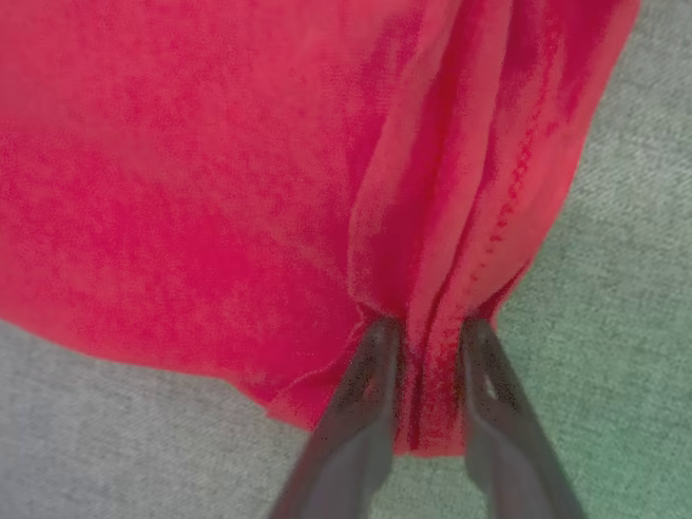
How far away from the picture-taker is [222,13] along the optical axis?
0.099 m

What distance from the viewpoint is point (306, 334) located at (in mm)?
103

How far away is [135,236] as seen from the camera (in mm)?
110

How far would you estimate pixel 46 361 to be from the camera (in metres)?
0.128

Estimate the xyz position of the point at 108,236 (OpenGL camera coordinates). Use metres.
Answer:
(-0.047, 0.004, -0.111)

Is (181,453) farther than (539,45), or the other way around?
(181,453)

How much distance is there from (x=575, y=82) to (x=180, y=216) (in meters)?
0.078

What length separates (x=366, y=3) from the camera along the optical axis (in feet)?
0.298

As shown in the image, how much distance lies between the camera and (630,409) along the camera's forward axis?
9.5cm

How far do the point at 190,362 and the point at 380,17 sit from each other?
0.248 feet

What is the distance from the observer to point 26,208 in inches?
4.51

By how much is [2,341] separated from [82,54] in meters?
0.069

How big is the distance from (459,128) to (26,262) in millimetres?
92

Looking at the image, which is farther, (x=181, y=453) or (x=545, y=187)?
(x=181, y=453)

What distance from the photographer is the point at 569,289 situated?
95 millimetres

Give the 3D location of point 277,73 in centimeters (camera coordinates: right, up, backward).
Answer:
(-1.2, 3.4, -9.7)

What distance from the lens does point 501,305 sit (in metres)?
0.098

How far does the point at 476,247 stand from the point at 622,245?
0.029m

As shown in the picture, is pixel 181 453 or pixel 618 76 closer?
pixel 618 76

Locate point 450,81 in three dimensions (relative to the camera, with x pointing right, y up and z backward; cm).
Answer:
(1.8, 3.1, -8.8)

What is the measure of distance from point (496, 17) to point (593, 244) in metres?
0.045
